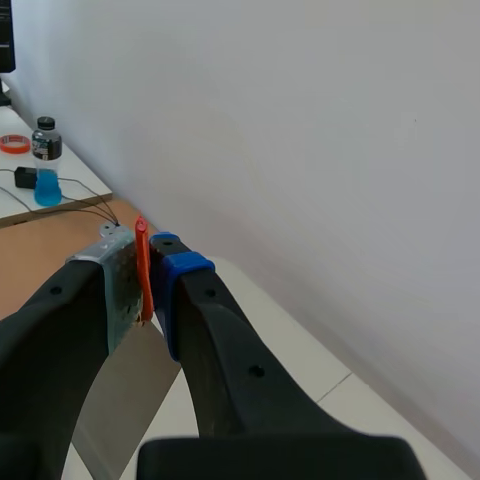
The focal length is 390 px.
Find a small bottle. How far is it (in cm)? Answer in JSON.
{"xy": [47, 140], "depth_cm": 88.4}
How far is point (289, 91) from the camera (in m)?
0.624
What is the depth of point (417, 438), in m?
0.449
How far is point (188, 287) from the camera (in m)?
0.094
